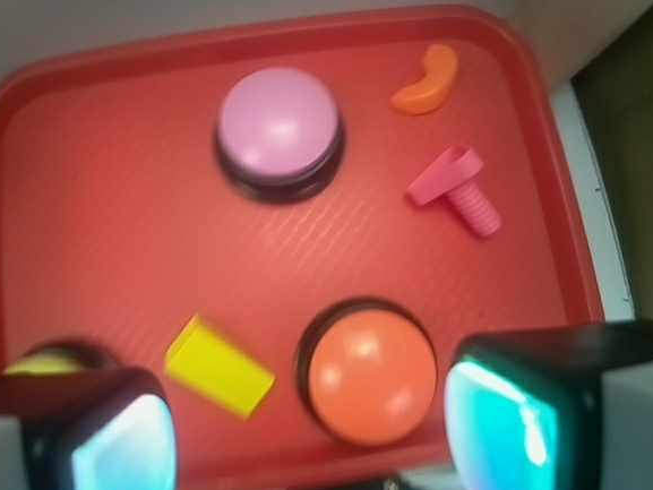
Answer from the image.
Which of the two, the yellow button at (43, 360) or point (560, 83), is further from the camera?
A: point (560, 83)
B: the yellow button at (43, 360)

A

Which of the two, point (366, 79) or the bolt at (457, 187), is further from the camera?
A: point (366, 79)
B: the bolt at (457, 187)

A

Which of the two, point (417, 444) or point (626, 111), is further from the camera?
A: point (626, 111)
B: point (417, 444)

A

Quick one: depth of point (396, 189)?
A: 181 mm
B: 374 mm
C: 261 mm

C

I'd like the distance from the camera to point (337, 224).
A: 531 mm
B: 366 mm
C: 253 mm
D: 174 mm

C

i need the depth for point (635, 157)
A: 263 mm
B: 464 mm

A

